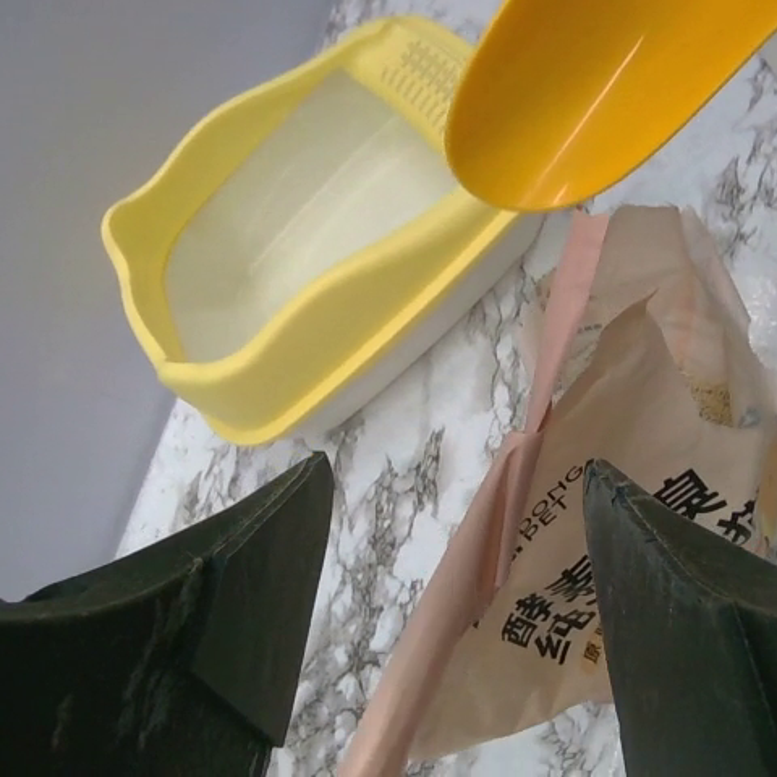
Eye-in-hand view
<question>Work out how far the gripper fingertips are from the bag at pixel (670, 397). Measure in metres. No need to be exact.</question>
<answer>Something like 0.11 metres.</answer>
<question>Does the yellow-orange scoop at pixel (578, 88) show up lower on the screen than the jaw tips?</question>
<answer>No.</answer>
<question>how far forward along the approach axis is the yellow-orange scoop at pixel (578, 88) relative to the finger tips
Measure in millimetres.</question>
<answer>Still 87 millimetres.</answer>
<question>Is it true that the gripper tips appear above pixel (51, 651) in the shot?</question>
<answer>Yes.</answer>
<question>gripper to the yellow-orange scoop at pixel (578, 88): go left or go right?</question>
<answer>I'm going with right.</answer>
